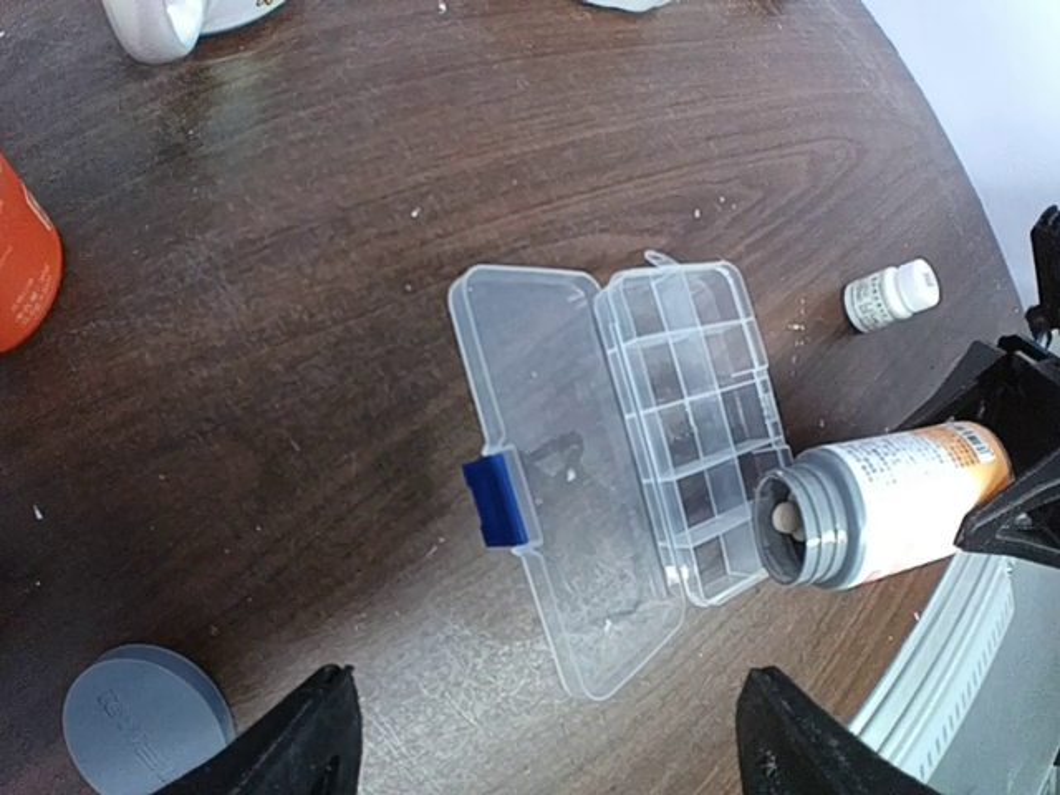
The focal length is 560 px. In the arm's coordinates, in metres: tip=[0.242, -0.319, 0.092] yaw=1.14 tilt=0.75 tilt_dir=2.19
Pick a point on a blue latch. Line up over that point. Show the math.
Blue latch: at (487, 476)
Going straight down, the gripper lands at: (443, 629)
Error right in the image ~ 0.002 m
Error up in the image ~ 0.047 m
Image right, in the arm's axes = (cos(yaw), sin(yaw)) = (cos(1.14), sin(1.14)) = (0.418, 0.909)
Image up, in the arm's axes = (-sin(yaw), cos(yaw)) = (-0.909, 0.418)
Move = error right * image right + error up * image up = 0.002 * (0.418, 0.909) + 0.047 * (-0.909, 0.418) = (-0.042, 0.021) m
New position = tip + move = (0.242, -0.319) + (-0.042, 0.021) = (0.200, -0.298) m
Length of the move = sqrt((-0.042)**2 + 0.021**2) = 0.047 m
Already lined up (within 0.02 m)? 0.047 >= 0.02, so no
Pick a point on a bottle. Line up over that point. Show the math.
Bottle: at (867, 509)
Going straight down, the gripper lands at: (443, 629)
Error right in the image ~ 0.116 m
Error up in the image ~ 0.036 m
Image right, in the arm's axes = (cos(yaw), sin(yaw)) = (cos(1.14), sin(1.14)) = (0.418, 0.909)
Image up, in the arm's axes = (-sin(yaw), cos(yaw)) = (-0.909, 0.418)
Move = error right * image right + error up * image up = 0.116 * (0.418, 0.909) + 0.036 * (-0.909, 0.418) = (0.016, 0.120) m
New position = tip + move = (0.242, -0.319) + (0.016, 0.120) = (0.258, -0.199) m
Length of the move = sqrt(0.016**2 + 0.120**2) = 0.121 m
Already lined up (within 0.02 m)? 0.121 >= 0.02, so no
